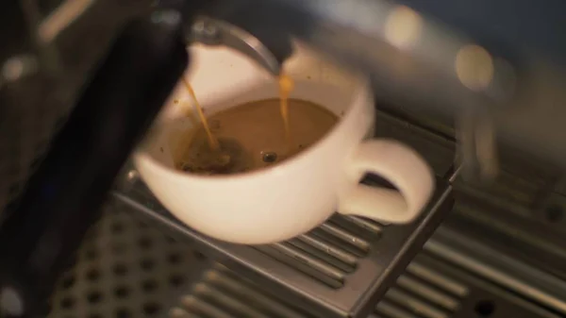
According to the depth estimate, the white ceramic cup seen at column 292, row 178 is 17.0 inches from the camera.
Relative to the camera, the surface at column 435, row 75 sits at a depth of 15.7 inches.
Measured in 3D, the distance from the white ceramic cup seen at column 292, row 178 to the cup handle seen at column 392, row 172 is 1.5 inches.
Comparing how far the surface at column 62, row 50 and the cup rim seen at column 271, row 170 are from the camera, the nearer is the cup rim seen at column 271, row 170.
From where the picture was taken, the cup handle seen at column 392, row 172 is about 17.3 inches away.
